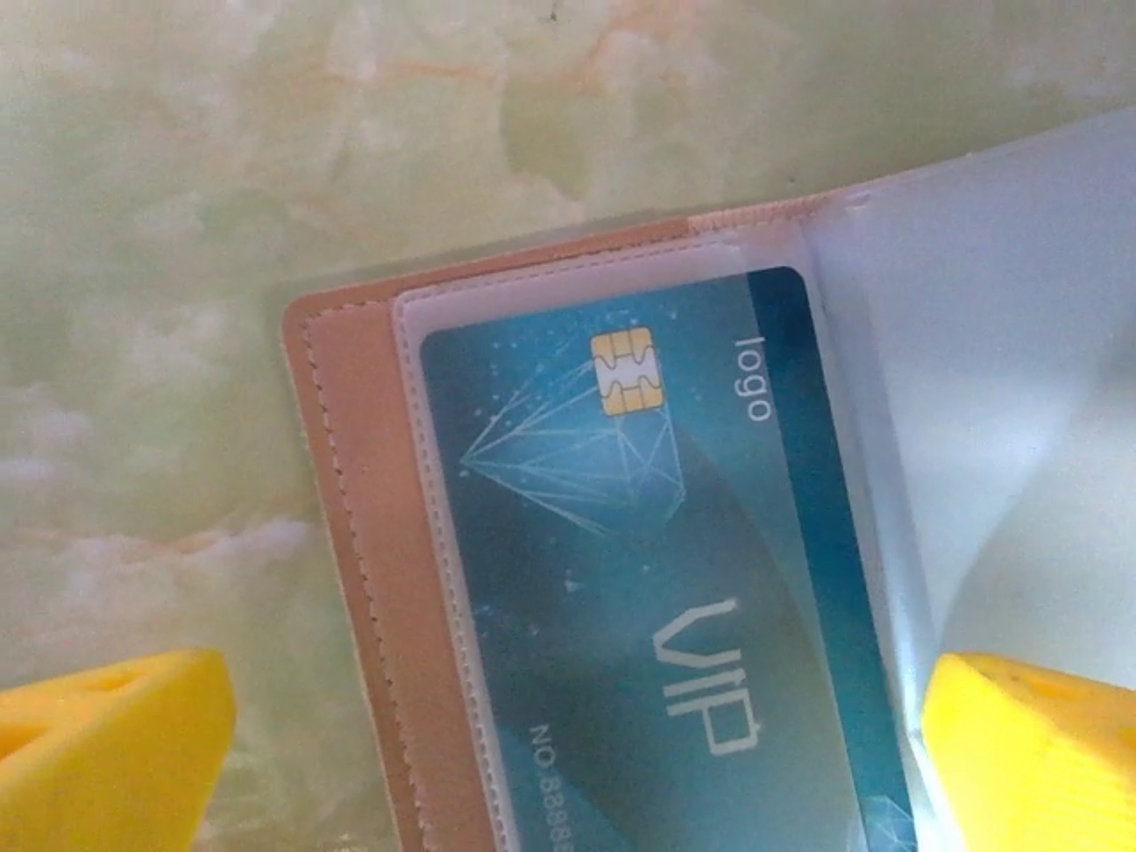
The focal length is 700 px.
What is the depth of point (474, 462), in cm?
9.8
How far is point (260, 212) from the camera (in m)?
0.102
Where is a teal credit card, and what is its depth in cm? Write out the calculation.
Pixel: (684, 691)
Opposite edges: (465, 628), (858, 556)
Span in the image = √((858 - 465)² + (628 - 556)²) = 400 px
Physical span ≈ 5.7 cm
Depth = focal length × physical span / span in the image = 700 × 5.7 / 400 = 10.0 cm
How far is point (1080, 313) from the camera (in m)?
0.102
